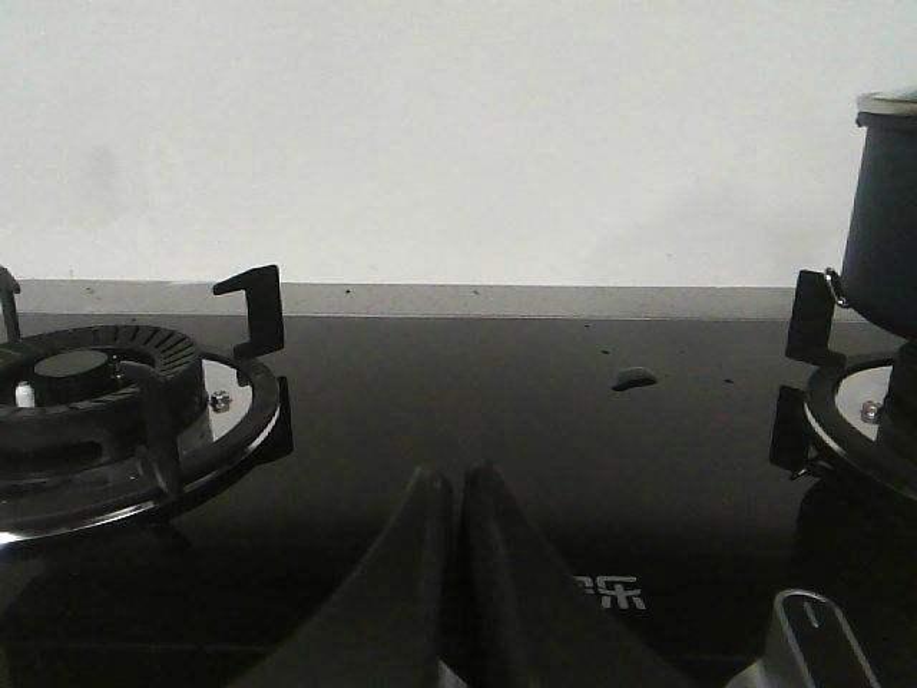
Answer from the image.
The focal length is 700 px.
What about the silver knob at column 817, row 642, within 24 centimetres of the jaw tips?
Yes.
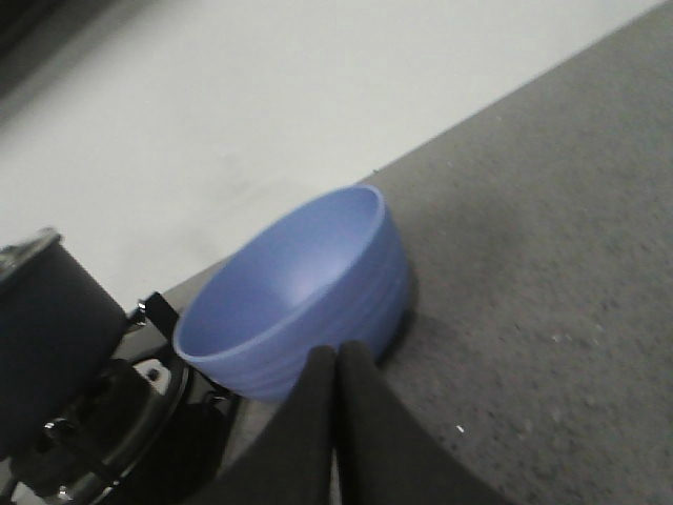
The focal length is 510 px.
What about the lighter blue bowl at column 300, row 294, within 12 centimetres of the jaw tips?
No.
